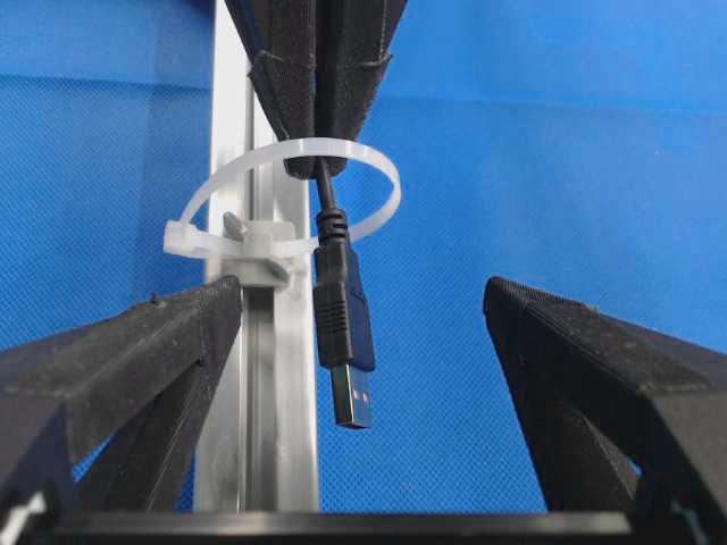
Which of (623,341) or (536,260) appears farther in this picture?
(536,260)

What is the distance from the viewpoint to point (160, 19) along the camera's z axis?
0.921 feet

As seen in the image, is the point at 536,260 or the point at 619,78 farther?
the point at 619,78

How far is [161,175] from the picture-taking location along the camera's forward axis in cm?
24.5

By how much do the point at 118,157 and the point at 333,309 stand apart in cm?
13.9

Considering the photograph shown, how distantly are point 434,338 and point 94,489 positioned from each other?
134 mm

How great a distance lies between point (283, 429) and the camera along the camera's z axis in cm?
17.4

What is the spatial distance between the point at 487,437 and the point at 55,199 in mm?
156

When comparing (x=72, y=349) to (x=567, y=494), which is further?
(x=567, y=494)

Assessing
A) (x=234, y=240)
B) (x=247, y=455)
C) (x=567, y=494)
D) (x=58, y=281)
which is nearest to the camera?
(x=567, y=494)

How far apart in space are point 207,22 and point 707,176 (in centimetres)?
20.3

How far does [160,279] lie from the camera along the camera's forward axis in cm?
22.5

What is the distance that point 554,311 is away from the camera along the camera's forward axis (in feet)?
0.400

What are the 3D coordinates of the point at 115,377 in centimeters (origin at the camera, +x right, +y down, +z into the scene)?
(-3.0, 1.4, 9.3)

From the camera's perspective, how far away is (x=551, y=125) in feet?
0.918

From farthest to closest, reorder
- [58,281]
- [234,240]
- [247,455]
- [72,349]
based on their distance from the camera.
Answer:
[58,281] > [234,240] > [247,455] > [72,349]

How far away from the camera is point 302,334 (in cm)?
18.7

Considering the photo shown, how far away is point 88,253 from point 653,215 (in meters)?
0.198

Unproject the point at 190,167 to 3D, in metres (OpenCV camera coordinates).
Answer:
(-0.055, -0.034, 0.248)

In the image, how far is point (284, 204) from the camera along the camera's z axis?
21.1 centimetres

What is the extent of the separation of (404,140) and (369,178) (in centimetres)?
2.4

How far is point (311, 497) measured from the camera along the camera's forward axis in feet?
0.557

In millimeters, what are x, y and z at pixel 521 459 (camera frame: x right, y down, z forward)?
(50, 56, 210)
